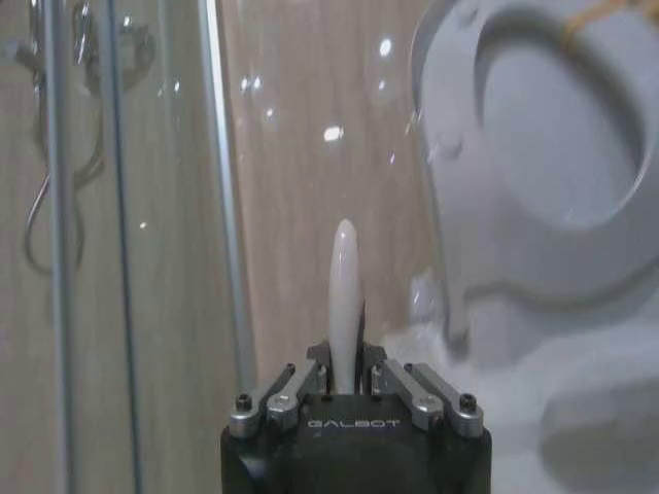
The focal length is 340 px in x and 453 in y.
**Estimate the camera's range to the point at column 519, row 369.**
0.456 metres

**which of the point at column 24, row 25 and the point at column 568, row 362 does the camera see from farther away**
the point at column 24, row 25

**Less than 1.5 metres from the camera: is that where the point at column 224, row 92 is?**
yes

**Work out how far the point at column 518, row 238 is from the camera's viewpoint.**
0.456 metres

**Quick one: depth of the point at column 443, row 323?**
0.501 metres

